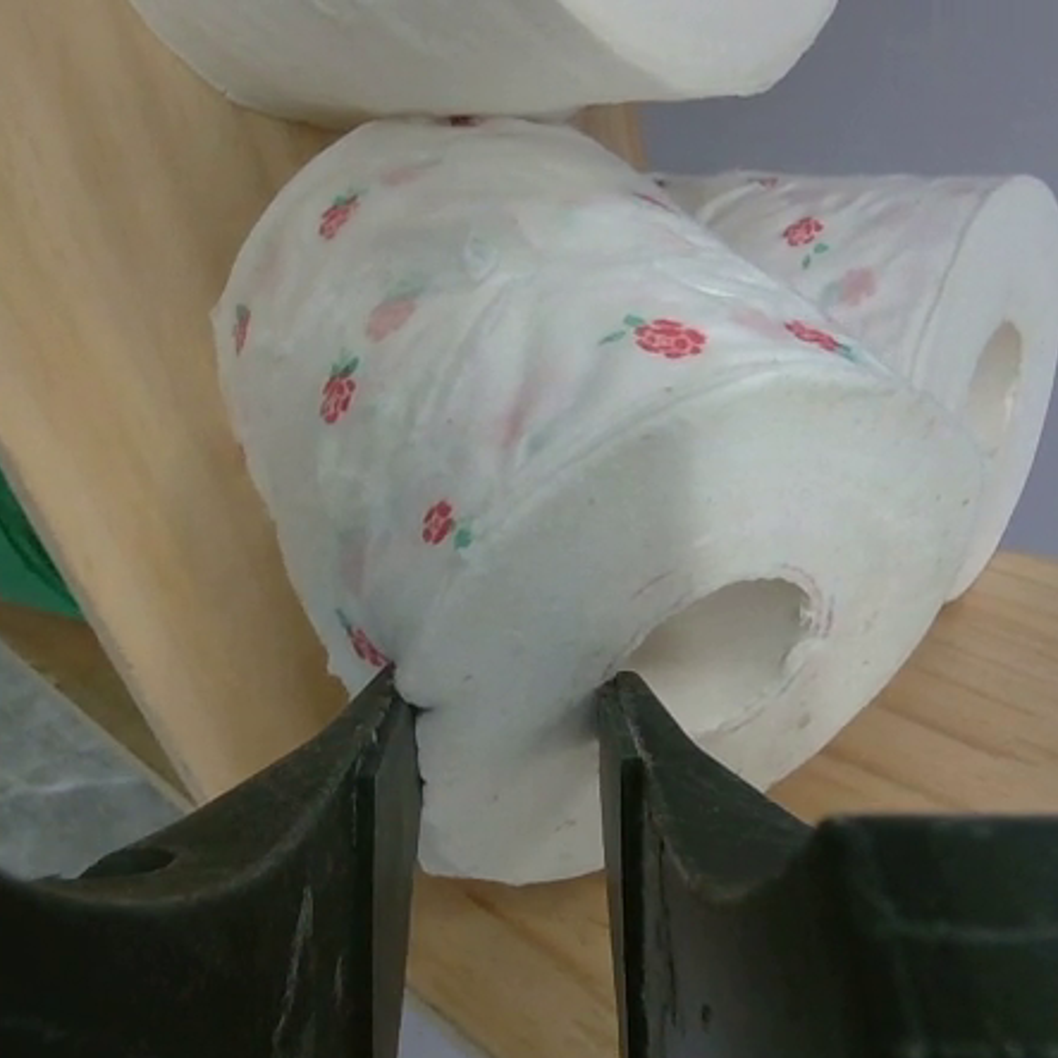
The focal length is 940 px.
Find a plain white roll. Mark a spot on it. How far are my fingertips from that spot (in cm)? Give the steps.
Where the fingertips would meet: pixel (535, 672), depth ≈ 14.9 cm
Plain white roll: pixel (328, 60), depth ≈ 16.3 cm
Ahead = object depth - fingertip depth = 16.3 - 14.9 = 1.4 cm
Right of the fingertips ≈ -3.7 cm
Down from the fingertips ≈ -10.5 cm
Straight-line distance = √(ahead² + right² + down²) = √(1.4² + (-3.7)² + (-10.5)²) = 11.2 cm
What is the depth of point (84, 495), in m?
0.189
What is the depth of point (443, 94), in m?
0.163
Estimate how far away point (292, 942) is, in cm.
6.6
